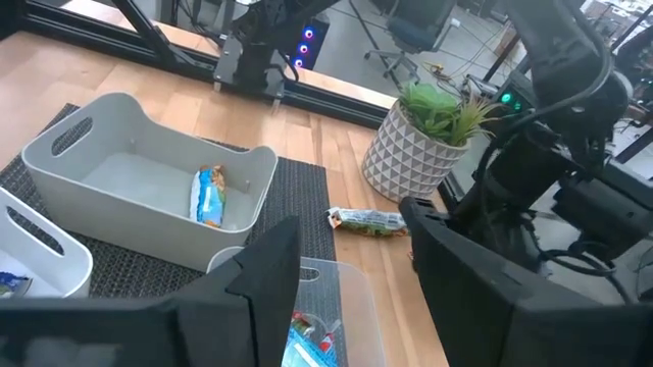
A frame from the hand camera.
The grey tray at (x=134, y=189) is located 13 inches from the end effector's fingertips.
The silver bar is located 13 inches from the end effector's fingertips.
The potted plant is located 16 inches from the end effector's fingertips.
